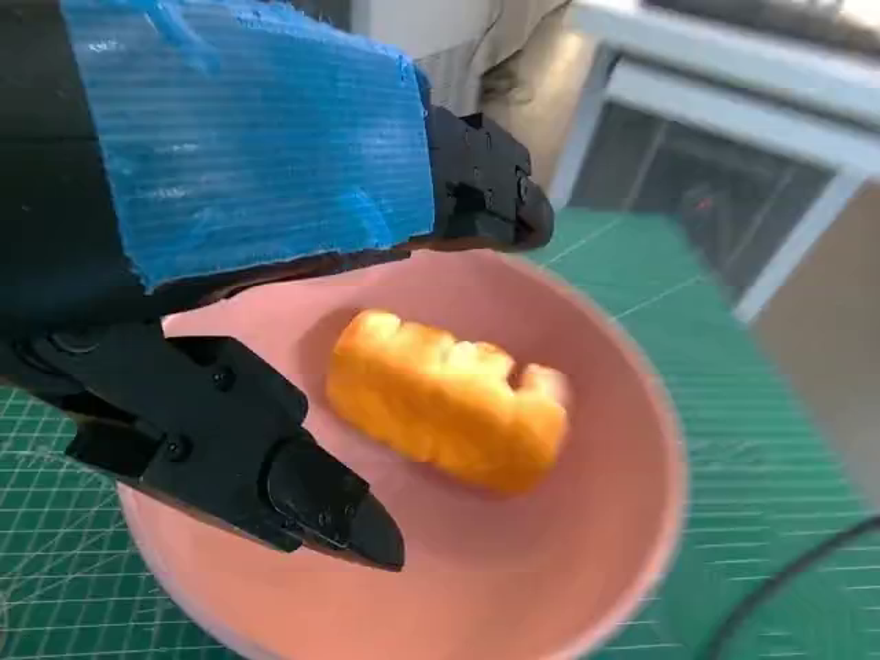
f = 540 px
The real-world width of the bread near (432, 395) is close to 6 centimeters.
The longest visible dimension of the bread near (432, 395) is 11 centimeters.
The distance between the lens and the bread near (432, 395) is 23 centimeters.
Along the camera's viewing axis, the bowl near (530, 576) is 21 centimeters out.
